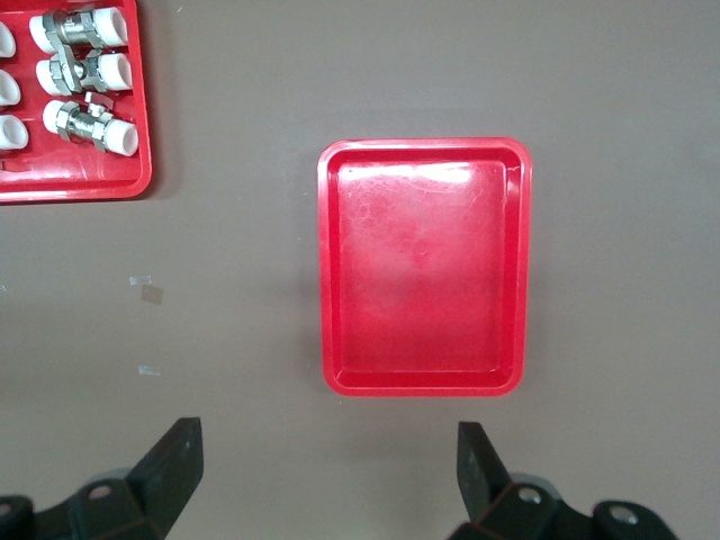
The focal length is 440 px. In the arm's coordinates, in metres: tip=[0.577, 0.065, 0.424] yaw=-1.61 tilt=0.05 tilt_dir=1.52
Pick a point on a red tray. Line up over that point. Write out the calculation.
Red tray: pixel (425, 216)
Spot straight below the gripper: (368, 279)
Error right in the image ≈ 0.076 m
Error up in the image ≈ 0.083 m
Image right, in the arm's axes = (cos(yaw), sin(yaw)) = (cos(-1.61), sin(-1.61)) = (-0.039, -0.999)
Image up, in the arm's axes = (-sin(yaw), cos(yaw)) = (0.999, -0.039)
Move = error right × image right + error up × image up = 0.076 × (-0.039, -0.999) + 0.083 × (0.999, -0.039) = (0.080, -0.079) m
Target = tip + move = (0.577, 0.065) + (0.080, -0.079) = (0.657, -0.014) m
Length of the move = √(0.080² + (-0.079)²) = 0.112 m
Lined up before moving (within 0.02 m)? 0.112 ≥ 0.02, so no
